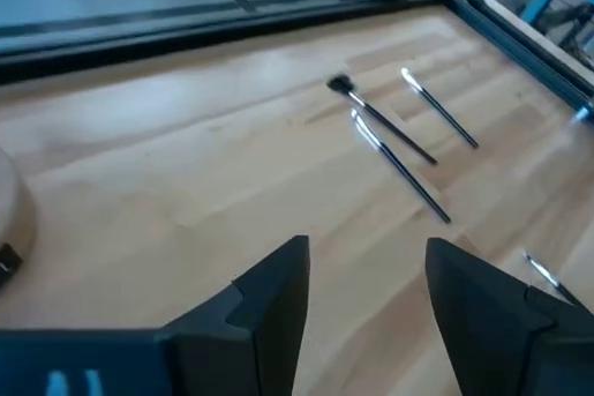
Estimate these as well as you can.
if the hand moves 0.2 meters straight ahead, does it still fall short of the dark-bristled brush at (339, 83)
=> yep
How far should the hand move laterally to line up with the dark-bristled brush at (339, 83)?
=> left: 0.013 meters
